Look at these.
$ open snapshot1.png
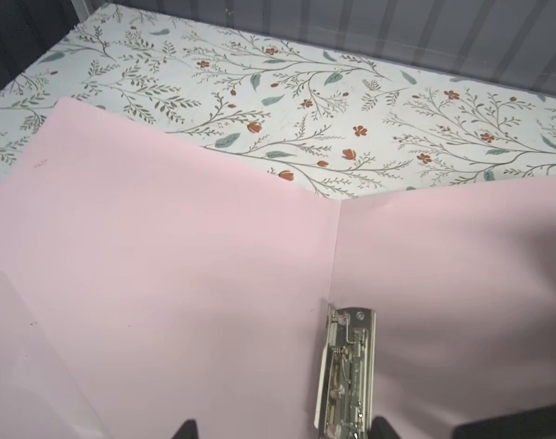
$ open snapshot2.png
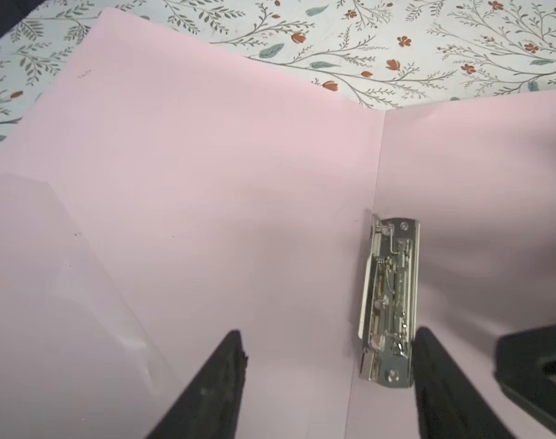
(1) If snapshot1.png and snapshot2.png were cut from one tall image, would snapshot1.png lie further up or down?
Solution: up
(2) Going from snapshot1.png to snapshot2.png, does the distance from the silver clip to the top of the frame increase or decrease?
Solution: decrease
